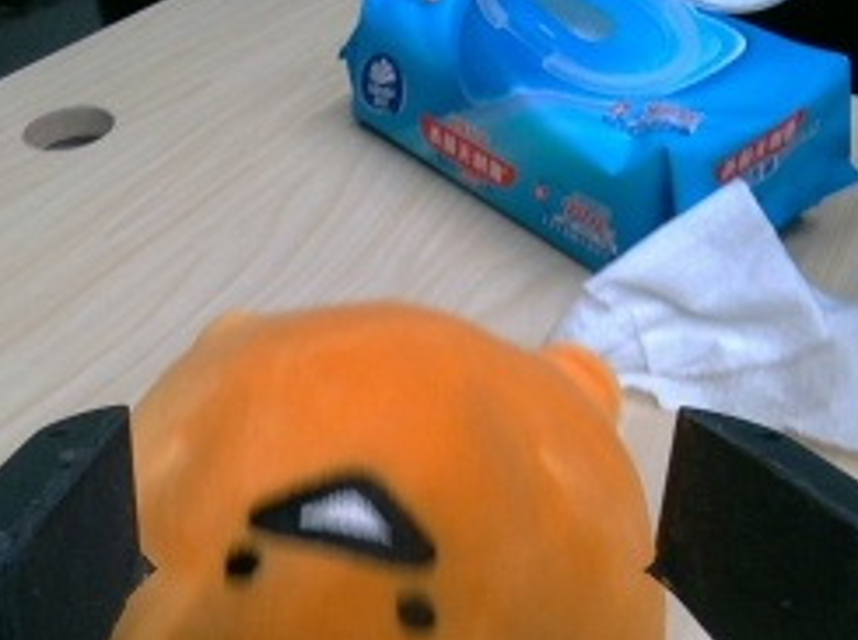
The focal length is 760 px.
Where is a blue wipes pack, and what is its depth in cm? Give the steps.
Location: (586, 96)
Edge pixels: (365, 125), (849, 125)
Size in the image = 849 - 365 = 484 px
True size ≈ 20.6 cm
Depth = focal length · true size / size in the image = 760 · 20.6 / 484 = 32.3 cm
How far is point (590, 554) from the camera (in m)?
0.13
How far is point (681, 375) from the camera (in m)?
0.26
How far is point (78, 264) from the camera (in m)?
0.33
